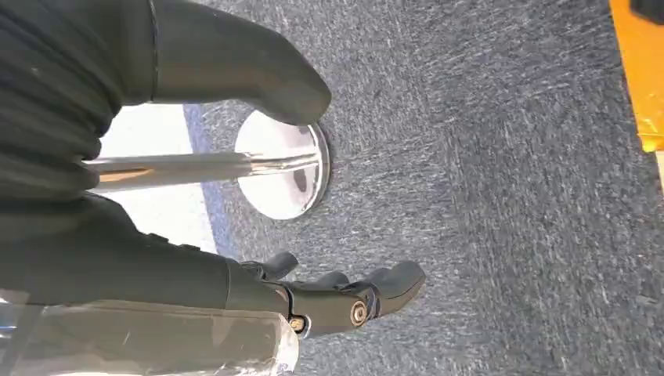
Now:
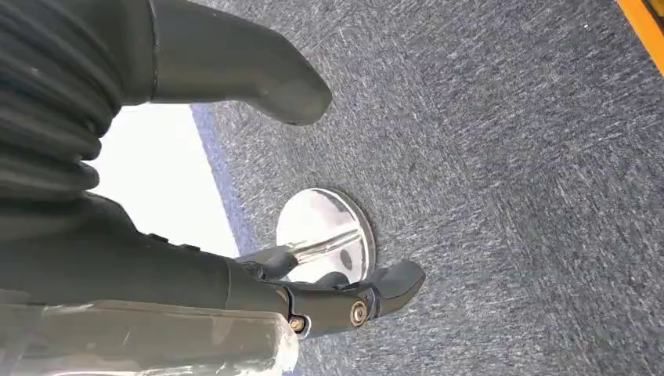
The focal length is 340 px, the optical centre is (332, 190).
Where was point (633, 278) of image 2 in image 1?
[545, 216]
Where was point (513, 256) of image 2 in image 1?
[452, 189]
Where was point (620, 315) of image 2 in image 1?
[528, 247]
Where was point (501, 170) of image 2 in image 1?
[458, 106]
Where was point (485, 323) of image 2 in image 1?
[417, 247]
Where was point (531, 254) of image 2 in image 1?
[468, 189]
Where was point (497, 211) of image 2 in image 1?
[447, 145]
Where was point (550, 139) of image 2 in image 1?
[508, 81]
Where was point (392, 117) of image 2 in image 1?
[366, 40]
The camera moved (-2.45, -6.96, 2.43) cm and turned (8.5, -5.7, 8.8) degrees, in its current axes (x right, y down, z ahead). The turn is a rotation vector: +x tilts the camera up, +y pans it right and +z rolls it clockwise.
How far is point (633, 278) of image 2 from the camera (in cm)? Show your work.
Match in image 1: (545, 216)
Lens distortion: small
Without the rotation = (545, 216) rotated by (-8.5, 5.7, -8.8) degrees = (605, 232)
Shift in y = 232 - 278 = -46 px
Pixels from centre = 232 - 190 = 42 px
Depth = (focal length × move down - pixels from centre × move ahead) / shift = (340 × (-6.96) - 42 × 2.43) / (-46) = (-2366.4 - 102.06) / (-46) = -2468.46 / (-46) = 53.7 cm
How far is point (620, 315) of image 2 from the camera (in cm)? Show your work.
Match in image 1: (528, 247)
Lens distortion: small
Without the rotation = (528, 247) rotated by (-8.5, 5.7, -8.8) degrees = (595, 269)
Shift in y = 269 - 315 = -46 px
Pixels from centre = 269 - 190 = 79 px
Depth = (focal length × move down - pixels from centre × move ahead) / shift = (340 × (-6.96) - 79 × 2.43) / (-46) = (-2366.4 - 191.97) / (-46) = -2558.37 / (-46) = 55.6 cm
